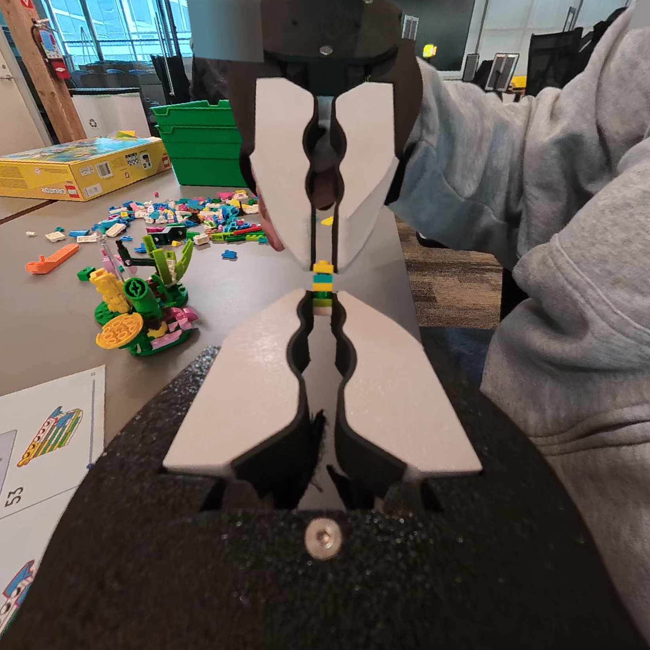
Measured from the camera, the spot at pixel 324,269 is 129 mm away.
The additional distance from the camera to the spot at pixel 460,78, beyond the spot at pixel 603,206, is 4484 mm.
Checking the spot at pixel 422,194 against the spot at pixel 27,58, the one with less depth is the spot at pixel 422,194.
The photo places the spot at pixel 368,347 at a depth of 95 mm.
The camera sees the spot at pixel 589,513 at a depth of 167 mm.
